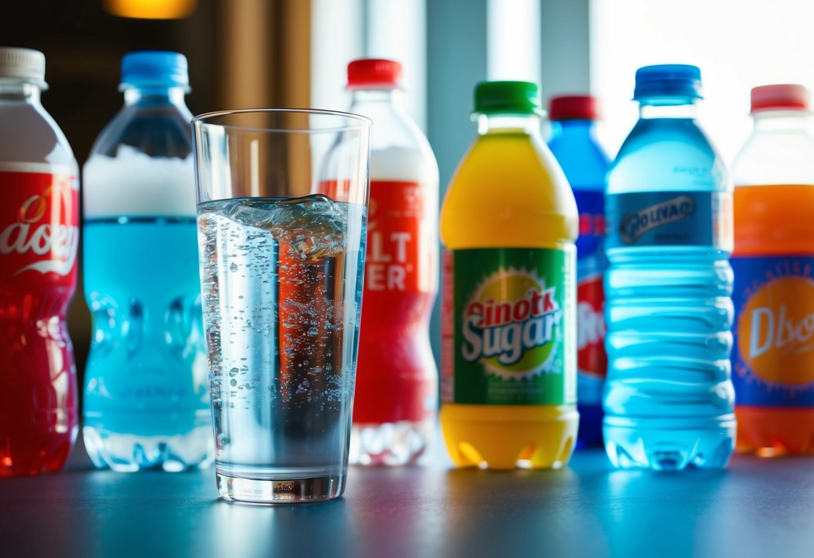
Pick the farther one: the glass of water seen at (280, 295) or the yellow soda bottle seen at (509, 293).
yellow soda bottle

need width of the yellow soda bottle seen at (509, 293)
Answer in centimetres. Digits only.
6.4

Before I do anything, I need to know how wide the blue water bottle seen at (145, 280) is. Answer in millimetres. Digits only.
56

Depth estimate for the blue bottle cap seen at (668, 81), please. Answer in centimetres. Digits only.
76.0

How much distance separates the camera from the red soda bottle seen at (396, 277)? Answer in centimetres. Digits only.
79.8

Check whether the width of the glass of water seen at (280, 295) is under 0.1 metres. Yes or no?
Yes

